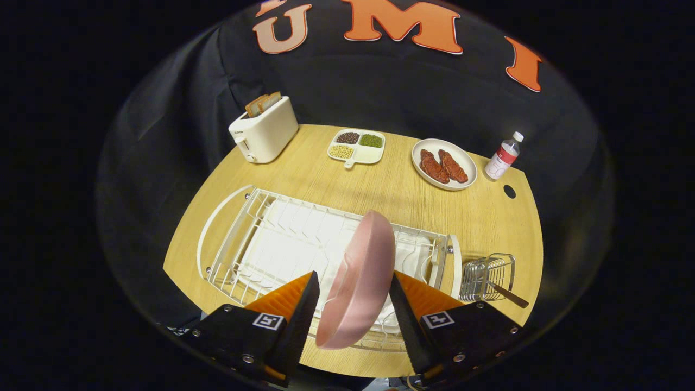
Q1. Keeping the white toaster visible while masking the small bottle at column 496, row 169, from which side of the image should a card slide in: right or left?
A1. right

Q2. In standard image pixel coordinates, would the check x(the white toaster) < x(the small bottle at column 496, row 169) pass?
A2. yes

